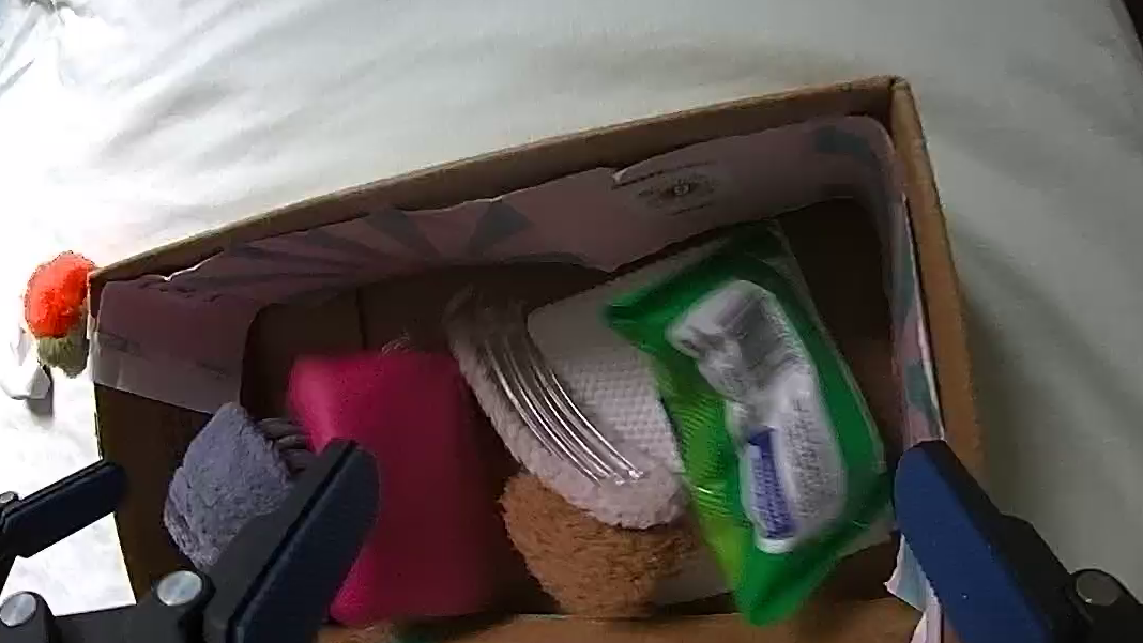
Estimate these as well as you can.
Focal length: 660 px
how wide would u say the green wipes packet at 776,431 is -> approx. 5.4 cm
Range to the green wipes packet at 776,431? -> approx. 16.5 cm
